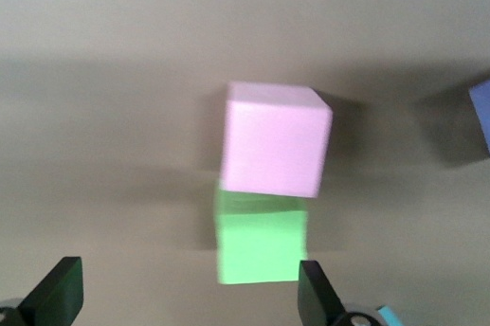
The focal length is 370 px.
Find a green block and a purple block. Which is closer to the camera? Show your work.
Green block: at (261, 227), depth ~ 23.9 cm
Purple block: at (278, 123), depth ~ 21.3 cm
Comparison: 21.3 < 23.9
Closer: purple block
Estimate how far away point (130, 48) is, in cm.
26.6
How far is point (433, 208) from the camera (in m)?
0.298
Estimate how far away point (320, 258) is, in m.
0.320
